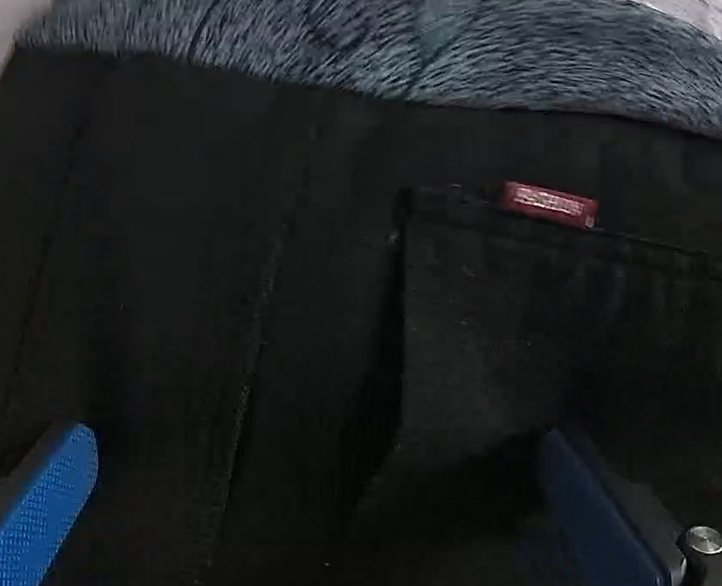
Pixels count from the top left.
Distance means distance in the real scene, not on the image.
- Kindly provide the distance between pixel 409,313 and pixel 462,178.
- 3.7 centimeters
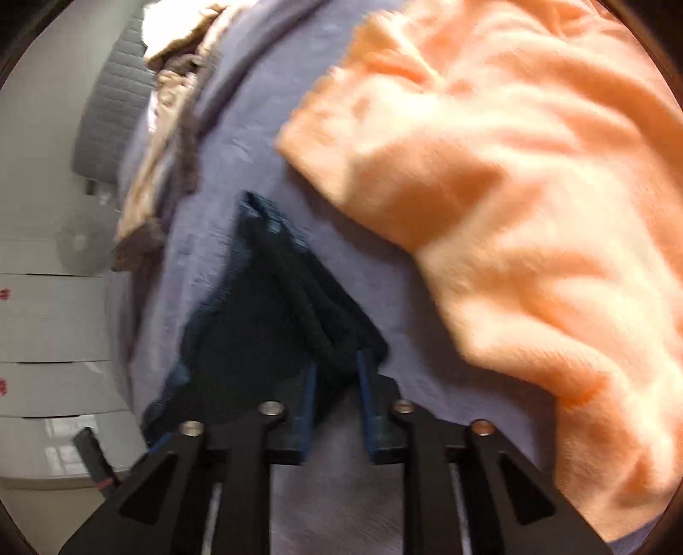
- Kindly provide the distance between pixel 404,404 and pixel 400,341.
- 4.5 centimeters
